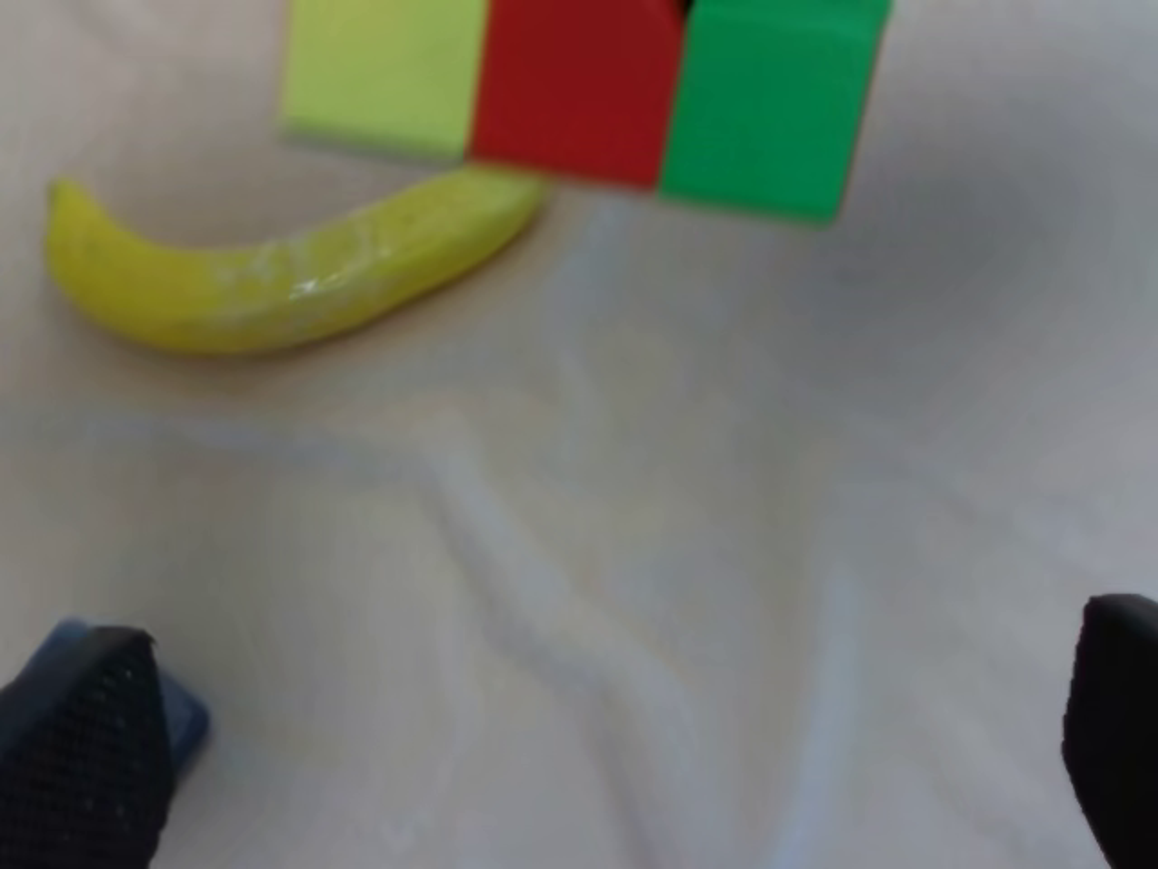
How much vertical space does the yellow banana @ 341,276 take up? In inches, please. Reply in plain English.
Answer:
The yellow banana @ 341,276 rises 1.3 inches from the table.
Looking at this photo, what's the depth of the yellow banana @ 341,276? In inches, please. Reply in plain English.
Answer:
The camera is separated from the yellow banana @ 341,276 by 15.1 inches.
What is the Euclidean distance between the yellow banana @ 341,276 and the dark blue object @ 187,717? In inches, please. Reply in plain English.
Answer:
The Euclidean distance from the yellow banana @ 341,276 to the dark blue object @ 187,717 measures 6.1 inches.
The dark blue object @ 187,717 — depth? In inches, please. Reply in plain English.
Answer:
Relative to the camera, the dark blue object @ 187,717 sits at a depth of 14.2 inches.
